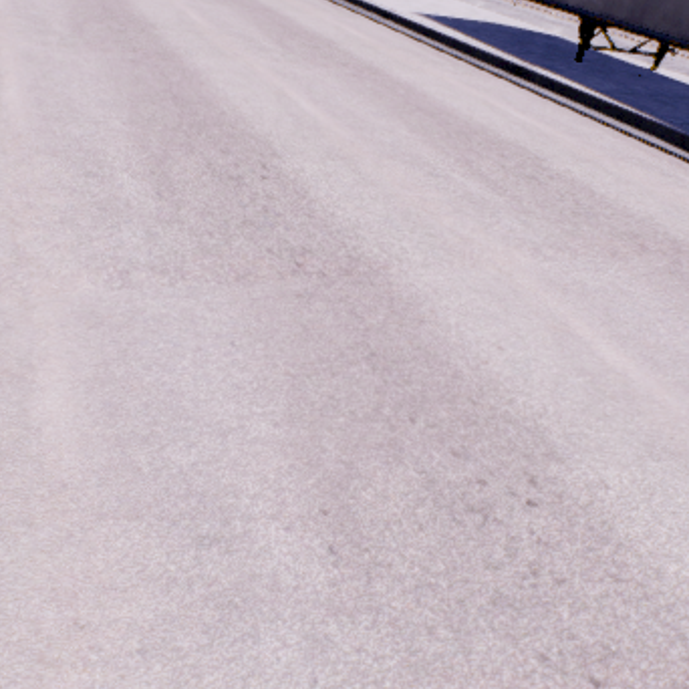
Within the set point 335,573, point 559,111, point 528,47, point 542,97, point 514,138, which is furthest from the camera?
point 528,47

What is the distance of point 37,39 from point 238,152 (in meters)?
4.99

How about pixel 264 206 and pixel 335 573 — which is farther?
pixel 264 206

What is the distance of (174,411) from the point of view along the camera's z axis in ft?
11.2

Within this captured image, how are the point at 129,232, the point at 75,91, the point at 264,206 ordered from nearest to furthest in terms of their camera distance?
the point at 129,232, the point at 264,206, the point at 75,91

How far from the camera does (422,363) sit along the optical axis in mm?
4242

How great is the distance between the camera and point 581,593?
3.04 meters

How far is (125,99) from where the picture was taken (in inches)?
299

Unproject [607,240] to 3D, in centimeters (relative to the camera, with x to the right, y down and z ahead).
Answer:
(260, -106, 665)

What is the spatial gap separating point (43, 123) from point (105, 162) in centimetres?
117

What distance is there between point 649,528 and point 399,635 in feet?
5.09

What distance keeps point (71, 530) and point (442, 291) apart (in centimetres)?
330

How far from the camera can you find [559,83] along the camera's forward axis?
12173 mm

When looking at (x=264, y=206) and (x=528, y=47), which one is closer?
(x=264, y=206)

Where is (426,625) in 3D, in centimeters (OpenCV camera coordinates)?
(32, 113, 273)

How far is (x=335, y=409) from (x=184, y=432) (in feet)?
2.85

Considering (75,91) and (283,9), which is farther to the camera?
(283,9)

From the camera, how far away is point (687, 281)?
6.18m

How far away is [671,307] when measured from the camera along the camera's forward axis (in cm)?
565

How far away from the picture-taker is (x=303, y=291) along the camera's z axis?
469 cm

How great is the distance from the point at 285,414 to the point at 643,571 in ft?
6.20

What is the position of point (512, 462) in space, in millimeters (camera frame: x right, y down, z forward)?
(900, 629, 3648)

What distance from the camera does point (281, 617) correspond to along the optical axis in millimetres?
2611
